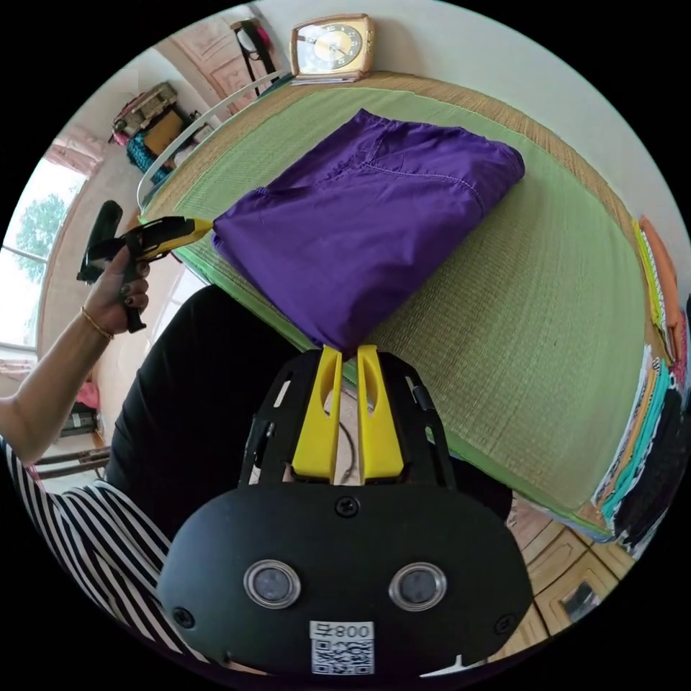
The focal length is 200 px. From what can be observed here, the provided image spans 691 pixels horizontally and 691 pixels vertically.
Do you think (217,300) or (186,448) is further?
(217,300)

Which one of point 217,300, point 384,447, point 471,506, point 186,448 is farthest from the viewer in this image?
point 217,300

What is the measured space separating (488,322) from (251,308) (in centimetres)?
28.1

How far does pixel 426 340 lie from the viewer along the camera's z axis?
0.201 meters

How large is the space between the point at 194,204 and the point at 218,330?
1.153 feet

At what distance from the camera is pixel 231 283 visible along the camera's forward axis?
0.785 feet

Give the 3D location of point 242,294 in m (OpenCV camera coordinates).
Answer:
(-0.135, -0.073, 0.234)

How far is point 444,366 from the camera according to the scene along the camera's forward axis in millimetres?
194

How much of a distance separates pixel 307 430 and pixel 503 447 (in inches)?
9.04

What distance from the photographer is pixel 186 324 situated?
0.664 ft

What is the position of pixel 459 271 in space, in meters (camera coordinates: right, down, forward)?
(0.131, -0.094, 0.203)

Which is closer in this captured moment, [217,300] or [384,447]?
[384,447]

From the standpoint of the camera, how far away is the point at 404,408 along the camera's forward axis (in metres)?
0.080

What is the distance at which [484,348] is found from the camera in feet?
0.624

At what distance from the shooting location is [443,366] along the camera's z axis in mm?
194

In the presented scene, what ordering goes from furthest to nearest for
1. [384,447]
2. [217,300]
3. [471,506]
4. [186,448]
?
[217,300]
[186,448]
[384,447]
[471,506]

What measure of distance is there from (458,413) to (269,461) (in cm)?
19.0

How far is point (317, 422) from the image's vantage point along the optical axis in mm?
74

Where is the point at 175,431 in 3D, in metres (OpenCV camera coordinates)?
(-0.186, 0.086, 0.161)

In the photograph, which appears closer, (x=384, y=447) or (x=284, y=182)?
(x=384, y=447)

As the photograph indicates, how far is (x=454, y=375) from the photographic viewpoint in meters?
0.191

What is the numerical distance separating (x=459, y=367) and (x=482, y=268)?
0.126 metres

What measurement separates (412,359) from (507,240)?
21.7 centimetres
